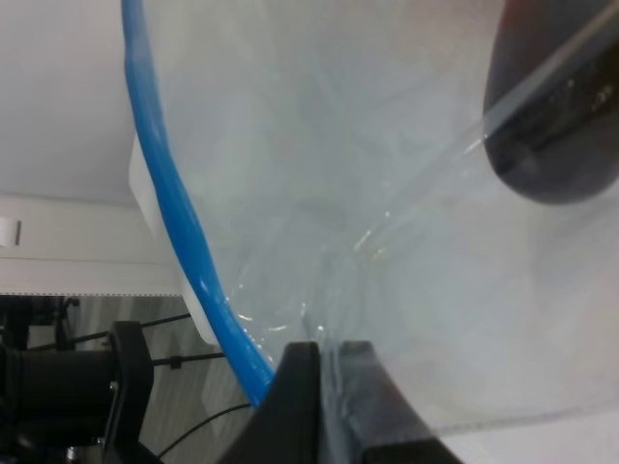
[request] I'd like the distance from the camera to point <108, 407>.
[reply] 0.60 m.
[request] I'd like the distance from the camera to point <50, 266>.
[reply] 1.56 m.
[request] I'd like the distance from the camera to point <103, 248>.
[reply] 1.59 m.
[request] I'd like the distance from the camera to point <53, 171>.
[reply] 0.96 m.
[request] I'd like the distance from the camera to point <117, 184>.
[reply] 1.00 m.
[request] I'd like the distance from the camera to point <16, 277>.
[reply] 1.54 m.
